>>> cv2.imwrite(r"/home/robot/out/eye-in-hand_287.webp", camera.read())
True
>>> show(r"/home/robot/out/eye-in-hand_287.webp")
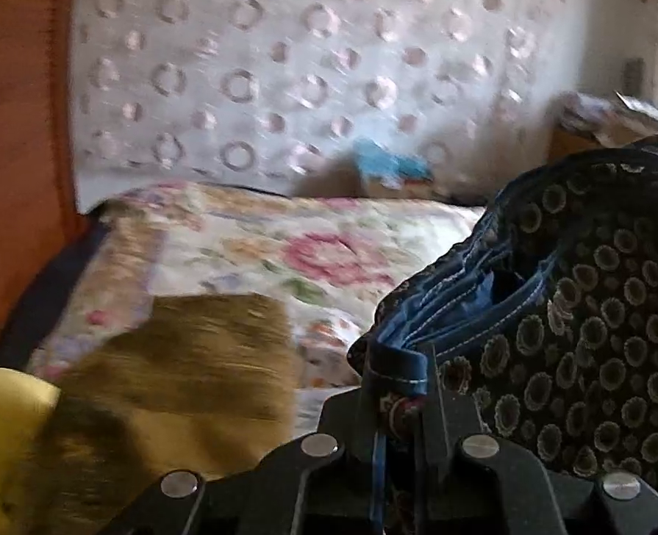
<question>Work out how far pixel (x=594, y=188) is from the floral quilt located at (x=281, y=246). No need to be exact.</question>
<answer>101 cm</answer>
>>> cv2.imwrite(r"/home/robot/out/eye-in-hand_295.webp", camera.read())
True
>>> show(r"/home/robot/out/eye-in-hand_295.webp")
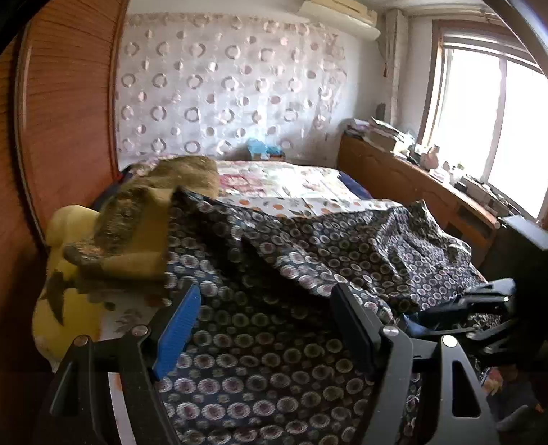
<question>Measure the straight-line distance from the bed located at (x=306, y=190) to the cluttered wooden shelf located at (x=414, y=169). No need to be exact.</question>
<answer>Approximately 98 cm.</answer>
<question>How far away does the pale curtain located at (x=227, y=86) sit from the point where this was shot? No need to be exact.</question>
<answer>I'd say 173 cm.</answer>
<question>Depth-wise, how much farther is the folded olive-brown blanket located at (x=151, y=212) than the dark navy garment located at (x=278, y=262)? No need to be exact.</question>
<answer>Around 5 cm, I think.</answer>
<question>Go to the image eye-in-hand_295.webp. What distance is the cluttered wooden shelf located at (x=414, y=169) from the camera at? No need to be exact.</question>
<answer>About 145 cm from the camera.</answer>
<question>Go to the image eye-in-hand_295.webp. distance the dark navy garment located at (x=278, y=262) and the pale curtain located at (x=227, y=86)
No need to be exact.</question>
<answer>I'd say 203 cm.</answer>
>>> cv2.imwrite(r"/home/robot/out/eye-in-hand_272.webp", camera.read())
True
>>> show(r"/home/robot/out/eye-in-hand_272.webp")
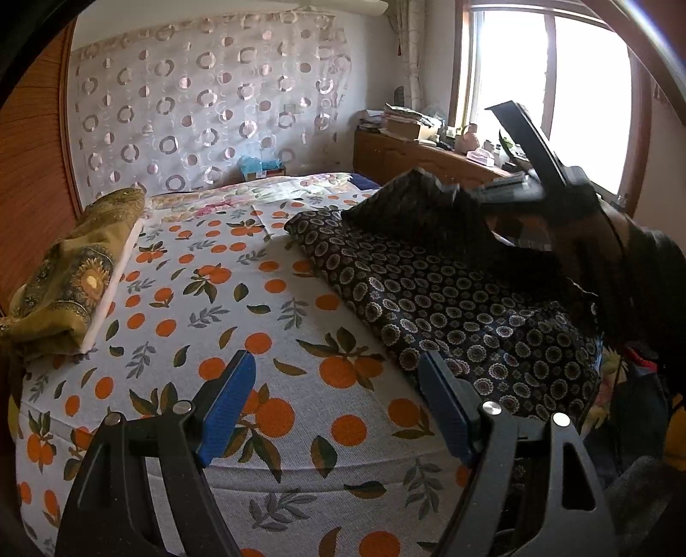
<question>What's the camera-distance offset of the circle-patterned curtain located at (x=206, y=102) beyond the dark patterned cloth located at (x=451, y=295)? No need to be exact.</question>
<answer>118 cm farther.</answer>
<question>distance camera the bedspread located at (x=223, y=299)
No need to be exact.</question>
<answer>Roughly 23 cm from the viewpoint.</answer>
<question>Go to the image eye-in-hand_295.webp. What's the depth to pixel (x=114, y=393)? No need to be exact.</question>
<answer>About 10 cm from the camera.</answer>
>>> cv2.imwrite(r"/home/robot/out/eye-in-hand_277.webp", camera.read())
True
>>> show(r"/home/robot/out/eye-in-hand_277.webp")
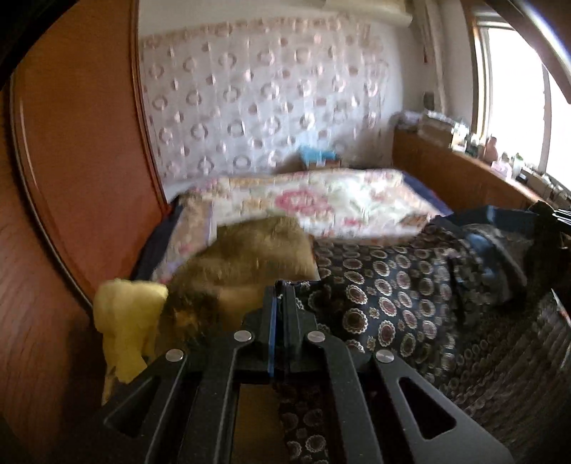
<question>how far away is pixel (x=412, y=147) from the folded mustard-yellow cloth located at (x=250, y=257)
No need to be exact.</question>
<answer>Approximately 213 cm.</answer>
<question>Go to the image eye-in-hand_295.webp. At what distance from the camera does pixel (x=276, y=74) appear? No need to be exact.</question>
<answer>Estimated at 177 cm.</answer>
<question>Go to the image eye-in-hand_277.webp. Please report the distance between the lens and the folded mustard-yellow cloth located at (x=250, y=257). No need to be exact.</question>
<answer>Around 26 cm.</answer>
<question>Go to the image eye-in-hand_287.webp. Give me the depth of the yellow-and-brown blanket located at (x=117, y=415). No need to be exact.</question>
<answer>Close to 25 cm.</answer>
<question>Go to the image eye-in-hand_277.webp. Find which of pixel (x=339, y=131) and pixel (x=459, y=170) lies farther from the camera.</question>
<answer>Pixel (x=339, y=131), it's more distant.</answer>
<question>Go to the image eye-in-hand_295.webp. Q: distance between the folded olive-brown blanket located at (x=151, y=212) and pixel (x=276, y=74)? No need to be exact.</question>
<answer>Estimated: 207 cm.</answer>
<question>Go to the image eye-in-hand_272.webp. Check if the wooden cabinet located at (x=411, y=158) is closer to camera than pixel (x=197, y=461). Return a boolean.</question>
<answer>False</answer>
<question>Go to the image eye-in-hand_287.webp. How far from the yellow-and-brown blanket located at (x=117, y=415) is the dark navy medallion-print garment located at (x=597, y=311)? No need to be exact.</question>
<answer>About 27 cm.</answer>
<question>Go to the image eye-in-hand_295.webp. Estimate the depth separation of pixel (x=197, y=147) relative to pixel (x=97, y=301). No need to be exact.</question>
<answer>Pixel (x=197, y=147) is 178 cm farther back.</answer>
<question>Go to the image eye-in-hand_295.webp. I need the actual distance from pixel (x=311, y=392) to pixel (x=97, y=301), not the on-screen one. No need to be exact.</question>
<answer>My estimate is 24 cm.</answer>
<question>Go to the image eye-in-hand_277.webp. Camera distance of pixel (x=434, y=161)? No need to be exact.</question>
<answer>It's 146 cm away.</answer>
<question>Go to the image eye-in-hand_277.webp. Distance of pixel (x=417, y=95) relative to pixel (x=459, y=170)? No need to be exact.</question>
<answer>Around 113 cm, point to point.</answer>
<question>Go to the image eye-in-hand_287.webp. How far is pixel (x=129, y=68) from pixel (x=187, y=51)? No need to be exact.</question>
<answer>Just about 27 cm.</answer>
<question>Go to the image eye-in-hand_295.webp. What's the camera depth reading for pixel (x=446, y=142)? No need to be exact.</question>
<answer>Looks like 154 cm.</answer>
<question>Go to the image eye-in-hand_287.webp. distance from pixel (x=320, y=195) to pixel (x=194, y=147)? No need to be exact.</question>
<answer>roughly 63 cm</answer>
